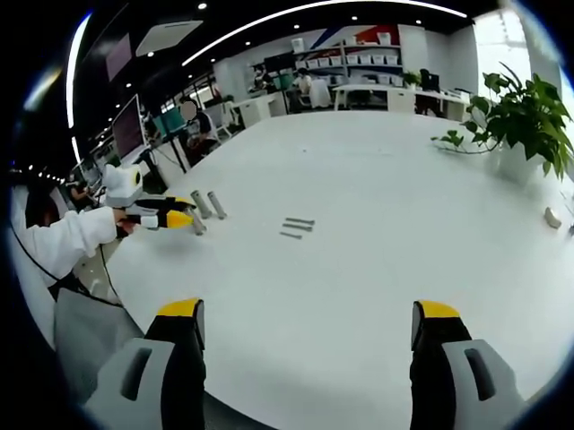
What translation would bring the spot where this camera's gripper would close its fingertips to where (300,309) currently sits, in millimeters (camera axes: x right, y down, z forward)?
(-2, 43, 82)

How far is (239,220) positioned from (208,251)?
0.084 meters

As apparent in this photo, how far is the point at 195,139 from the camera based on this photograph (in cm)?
208.6

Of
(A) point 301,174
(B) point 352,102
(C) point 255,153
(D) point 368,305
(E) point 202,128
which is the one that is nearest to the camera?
(D) point 368,305

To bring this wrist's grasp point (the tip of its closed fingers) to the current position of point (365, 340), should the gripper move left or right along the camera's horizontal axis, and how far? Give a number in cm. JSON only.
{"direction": "right", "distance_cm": 6.6}

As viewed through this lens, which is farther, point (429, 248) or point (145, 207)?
point (145, 207)

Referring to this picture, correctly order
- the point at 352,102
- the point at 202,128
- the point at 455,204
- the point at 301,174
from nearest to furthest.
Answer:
the point at 455,204 < the point at 301,174 < the point at 202,128 < the point at 352,102

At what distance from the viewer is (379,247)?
0.249m

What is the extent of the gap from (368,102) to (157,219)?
4.396m

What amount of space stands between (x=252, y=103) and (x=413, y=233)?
11.710 ft

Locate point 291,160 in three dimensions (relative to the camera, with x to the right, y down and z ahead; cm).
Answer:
(-2.1, -16.3, 50.8)

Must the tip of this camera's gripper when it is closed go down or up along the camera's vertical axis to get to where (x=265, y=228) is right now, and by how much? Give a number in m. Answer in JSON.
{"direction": "up", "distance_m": 0.047}

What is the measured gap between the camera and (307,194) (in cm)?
37.3

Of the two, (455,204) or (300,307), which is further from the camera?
(455,204)

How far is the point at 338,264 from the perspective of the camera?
244mm

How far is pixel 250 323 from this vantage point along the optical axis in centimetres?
20.2

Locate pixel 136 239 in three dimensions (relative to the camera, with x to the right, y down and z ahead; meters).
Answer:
(-0.455, 0.054, 0.392)

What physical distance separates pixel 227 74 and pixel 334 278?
20.513 ft

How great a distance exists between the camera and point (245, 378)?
150mm

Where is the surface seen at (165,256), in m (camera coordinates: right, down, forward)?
(-0.273, 0.075, 0.318)

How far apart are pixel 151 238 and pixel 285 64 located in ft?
13.365

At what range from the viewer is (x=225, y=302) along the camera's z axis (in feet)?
0.750

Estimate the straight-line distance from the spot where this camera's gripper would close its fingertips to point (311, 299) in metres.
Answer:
0.096

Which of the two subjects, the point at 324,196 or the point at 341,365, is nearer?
the point at 341,365

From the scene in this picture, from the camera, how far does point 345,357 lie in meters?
0.155

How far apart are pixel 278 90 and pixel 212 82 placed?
263.5cm

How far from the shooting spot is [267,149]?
622 millimetres
